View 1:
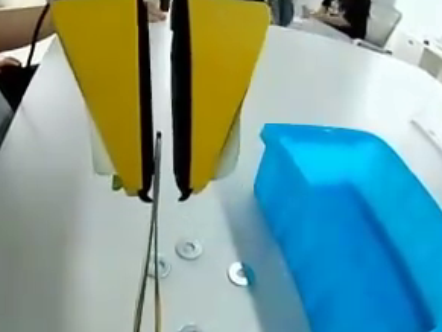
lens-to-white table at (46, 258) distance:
157 millimeters
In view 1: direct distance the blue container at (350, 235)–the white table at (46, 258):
207 millimeters
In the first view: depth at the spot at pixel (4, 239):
158 millimeters
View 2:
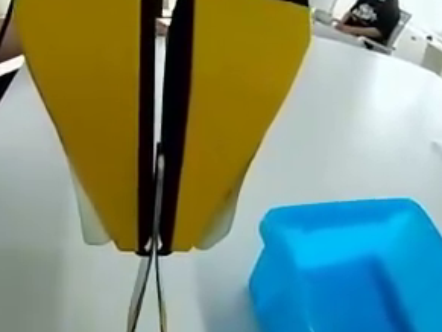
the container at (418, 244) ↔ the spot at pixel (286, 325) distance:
111 millimeters
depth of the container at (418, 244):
174 millimeters
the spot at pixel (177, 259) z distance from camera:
179 millimeters
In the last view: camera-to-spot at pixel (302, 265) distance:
177 millimeters
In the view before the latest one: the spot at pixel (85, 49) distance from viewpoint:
61 millimeters
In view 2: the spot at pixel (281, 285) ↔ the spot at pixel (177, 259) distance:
71 millimeters
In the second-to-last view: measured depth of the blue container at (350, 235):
223 millimeters
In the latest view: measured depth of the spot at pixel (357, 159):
311 millimeters
